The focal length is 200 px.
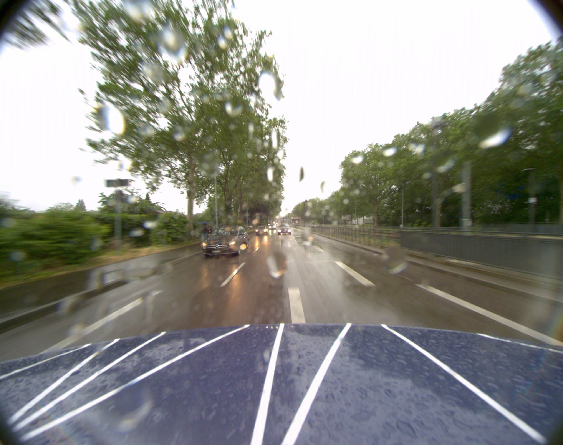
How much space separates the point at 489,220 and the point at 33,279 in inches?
1980

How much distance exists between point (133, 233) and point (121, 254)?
8550mm

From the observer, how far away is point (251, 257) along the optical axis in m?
9.91

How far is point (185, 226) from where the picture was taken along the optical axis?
15105mm

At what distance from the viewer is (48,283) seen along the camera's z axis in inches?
225

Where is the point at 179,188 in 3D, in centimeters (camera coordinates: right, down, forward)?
(-1308, -463, 2505)

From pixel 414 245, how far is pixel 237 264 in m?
7.00

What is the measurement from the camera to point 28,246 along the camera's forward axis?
19.1ft

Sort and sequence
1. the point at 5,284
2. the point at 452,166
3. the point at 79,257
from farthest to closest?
the point at 452,166
the point at 79,257
the point at 5,284

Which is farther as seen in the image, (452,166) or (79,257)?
(452,166)

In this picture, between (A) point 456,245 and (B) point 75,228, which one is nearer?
(A) point 456,245

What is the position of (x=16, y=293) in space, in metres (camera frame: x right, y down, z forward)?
(-6.60, 1.71, 4.90)

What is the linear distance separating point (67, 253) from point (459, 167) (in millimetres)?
35797

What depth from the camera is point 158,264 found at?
27.2 feet

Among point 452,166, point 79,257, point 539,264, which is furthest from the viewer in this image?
point 452,166

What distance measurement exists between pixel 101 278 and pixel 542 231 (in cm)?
2407

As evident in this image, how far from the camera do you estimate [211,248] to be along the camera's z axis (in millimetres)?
9358

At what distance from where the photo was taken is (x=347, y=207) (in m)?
67.8

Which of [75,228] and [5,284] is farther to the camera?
[75,228]

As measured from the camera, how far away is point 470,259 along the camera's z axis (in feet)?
17.5

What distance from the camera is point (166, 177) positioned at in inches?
548

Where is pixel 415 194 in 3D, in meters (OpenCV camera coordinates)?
(29.42, -6.73, 43.84)

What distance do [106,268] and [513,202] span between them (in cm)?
4999
